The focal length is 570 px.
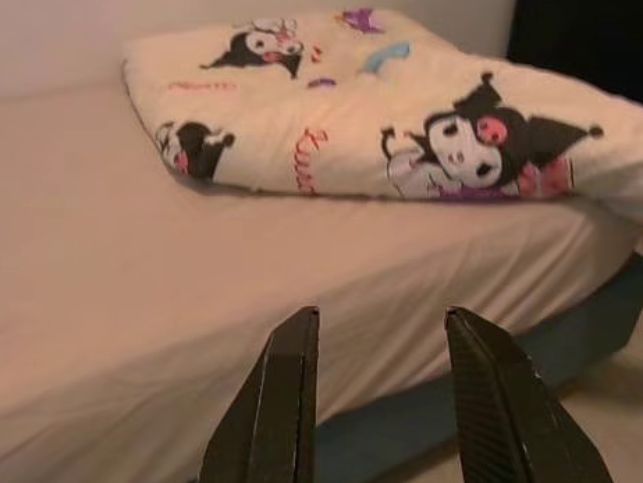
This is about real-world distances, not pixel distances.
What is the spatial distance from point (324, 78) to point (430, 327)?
0.529 metres

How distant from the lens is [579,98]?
0.734m

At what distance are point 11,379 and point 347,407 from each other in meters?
0.369

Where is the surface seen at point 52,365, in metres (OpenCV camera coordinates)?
(-0.265, 0.122, 0.556)

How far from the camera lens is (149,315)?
607 millimetres

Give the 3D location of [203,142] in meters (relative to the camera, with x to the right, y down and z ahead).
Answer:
(-0.163, -0.137, 0.792)

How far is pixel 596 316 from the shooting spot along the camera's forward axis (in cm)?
91.9

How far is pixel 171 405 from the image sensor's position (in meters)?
0.567

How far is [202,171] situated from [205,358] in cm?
30.7

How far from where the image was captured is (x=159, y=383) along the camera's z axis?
55.9 cm

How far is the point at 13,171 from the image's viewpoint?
88.5 centimetres

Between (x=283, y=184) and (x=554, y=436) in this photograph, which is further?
(x=283, y=184)

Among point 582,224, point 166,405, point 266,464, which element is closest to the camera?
point 266,464

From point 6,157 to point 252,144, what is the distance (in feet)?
1.473

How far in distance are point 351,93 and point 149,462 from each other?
0.559 m

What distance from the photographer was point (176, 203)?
793 mm

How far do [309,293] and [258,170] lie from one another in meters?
0.225

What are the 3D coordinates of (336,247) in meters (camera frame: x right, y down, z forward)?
(0.018, 0.007, 0.686)

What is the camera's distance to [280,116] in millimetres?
786

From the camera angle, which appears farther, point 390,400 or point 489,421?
point 390,400

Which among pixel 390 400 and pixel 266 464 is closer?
pixel 266 464

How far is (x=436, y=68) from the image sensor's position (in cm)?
85.2

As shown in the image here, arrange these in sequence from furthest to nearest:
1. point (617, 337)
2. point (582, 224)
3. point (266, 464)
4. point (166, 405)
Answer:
point (617, 337) > point (582, 224) > point (166, 405) > point (266, 464)
